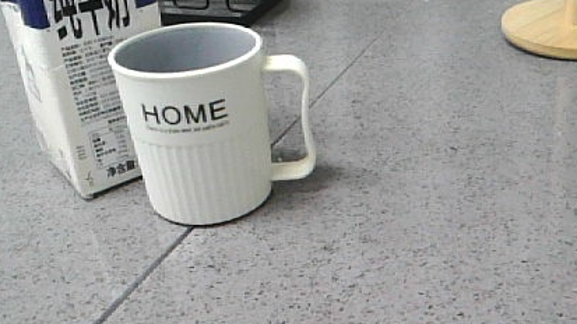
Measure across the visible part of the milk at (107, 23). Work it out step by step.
Actual size ≈ 8.6 cm
Endpoints: (13, 40), (159, 15)
Size in the image = √((159 − 13)² + (40 − 15)²) = 148 px
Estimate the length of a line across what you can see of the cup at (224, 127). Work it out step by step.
Actual size ≈ 11.4 cm
Endpoints: (195, 24), (249, 211)
Size in the image = √((249 − 195)² + (211 − 24)²) = 195 px
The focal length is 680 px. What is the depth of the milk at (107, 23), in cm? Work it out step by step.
Distance from the camera = focal length × actual size / size in the image = 680 × 8.6 / 148 = 39.5 cm
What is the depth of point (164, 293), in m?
0.343
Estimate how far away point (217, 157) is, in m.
0.368
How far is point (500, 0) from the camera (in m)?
0.719
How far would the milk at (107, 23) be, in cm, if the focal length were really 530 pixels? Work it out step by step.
Distance from the camera = focal length × actual size / size in the image = 530 × 8.6 / 148 = 30.8 cm
